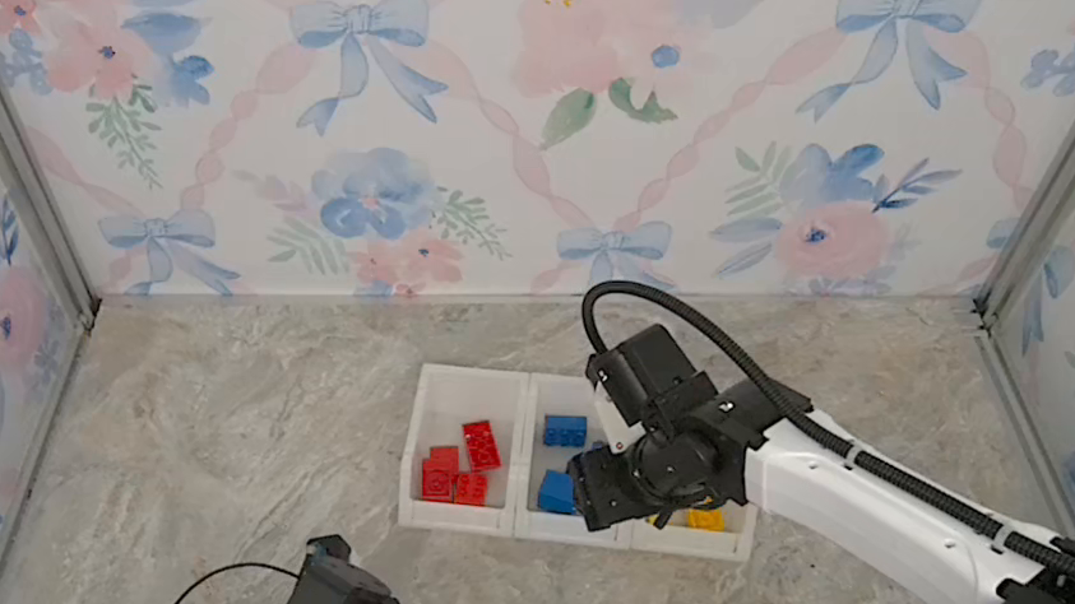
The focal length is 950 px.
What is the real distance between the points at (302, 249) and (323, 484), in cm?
33.0
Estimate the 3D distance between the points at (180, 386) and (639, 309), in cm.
58.3
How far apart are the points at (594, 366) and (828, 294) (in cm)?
66.4
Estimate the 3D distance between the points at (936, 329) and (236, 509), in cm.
89.0
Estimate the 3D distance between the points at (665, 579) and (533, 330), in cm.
37.3
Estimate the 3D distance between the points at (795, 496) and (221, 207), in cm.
81.8
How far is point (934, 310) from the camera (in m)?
1.234
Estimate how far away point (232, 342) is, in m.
1.195
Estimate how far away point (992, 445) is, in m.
1.097
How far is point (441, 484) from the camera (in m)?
1.020
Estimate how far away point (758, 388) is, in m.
0.624
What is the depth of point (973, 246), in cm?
121.5
